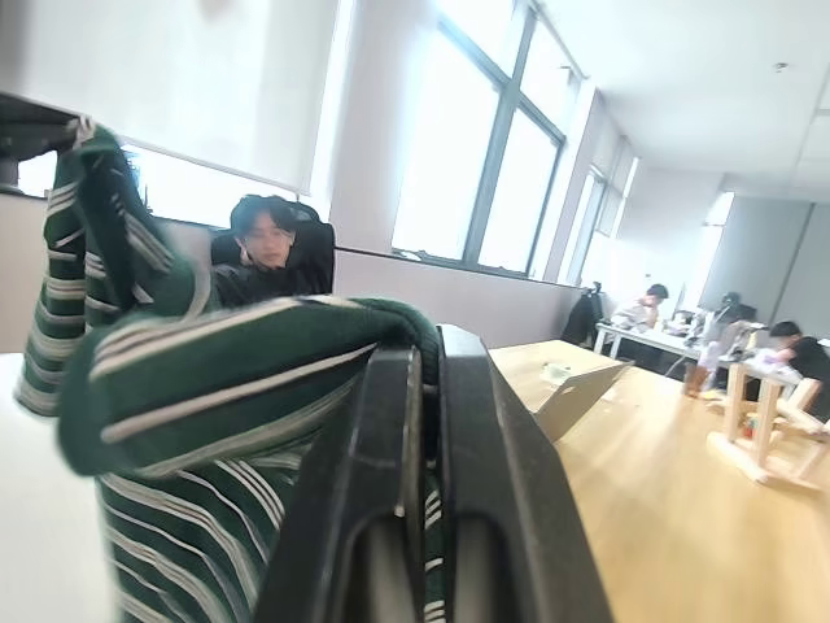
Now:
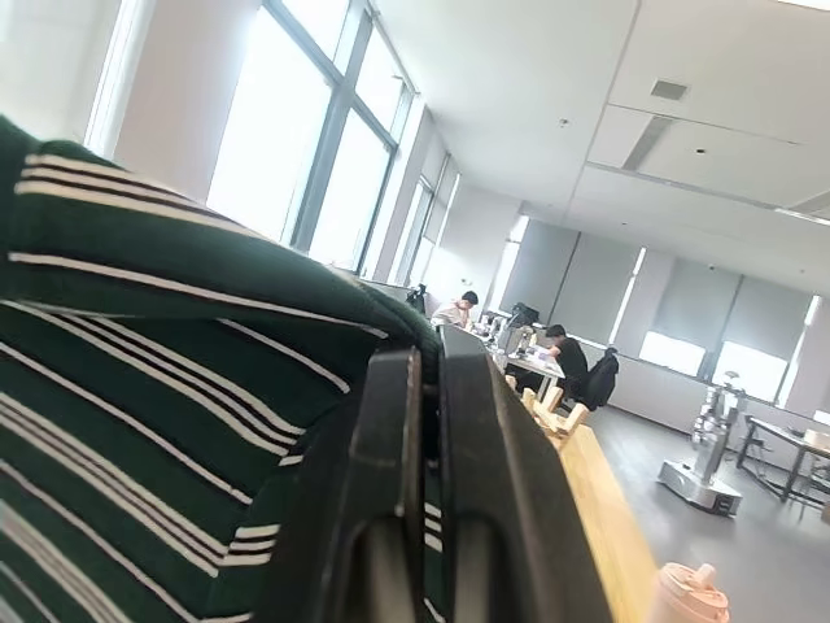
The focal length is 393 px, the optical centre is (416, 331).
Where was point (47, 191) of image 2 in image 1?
moved
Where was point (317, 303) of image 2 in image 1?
moved
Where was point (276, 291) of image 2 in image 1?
moved
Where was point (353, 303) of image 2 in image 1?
moved
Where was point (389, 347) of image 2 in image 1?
on the gripper
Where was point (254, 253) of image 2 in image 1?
moved
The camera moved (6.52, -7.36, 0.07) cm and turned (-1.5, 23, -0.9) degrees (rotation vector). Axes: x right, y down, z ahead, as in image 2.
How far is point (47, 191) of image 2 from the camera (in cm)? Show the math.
Match in image 1: it moved, so can't triangulate
Depth by eye ≈ 10.1 cm
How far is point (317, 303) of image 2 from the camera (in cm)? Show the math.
Match in image 1: it moved, so can't triangulate
Depth by eye ≈ 9.0 cm
